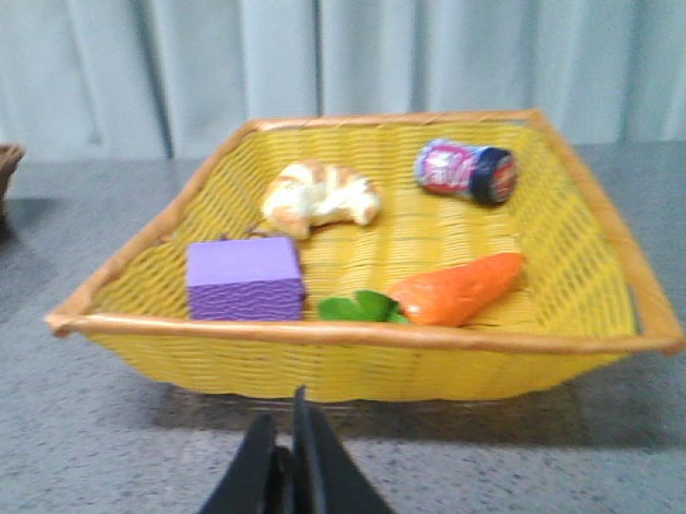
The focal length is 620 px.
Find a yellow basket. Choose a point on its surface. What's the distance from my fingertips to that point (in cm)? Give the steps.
Where the fingertips would meet: at (293, 459), depth: about 11.7 cm
Yellow basket: at (566, 322), depth: about 34.8 cm
Forward = object depth - fingertip depth = 34.8 - 11.7 = 23.1 cm
Right of the fingertips: about 15.7 cm
Down from the fingertips: about -1.3 cm
Straight-line distance = sqrt(forward^2 + right^2 + down^2) = sqrt(23.1^2 + 15.7^2 + (-1.3)^2) = 28.0 cm
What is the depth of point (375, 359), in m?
0.29
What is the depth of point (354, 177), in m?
0.53
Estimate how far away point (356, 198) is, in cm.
52.5
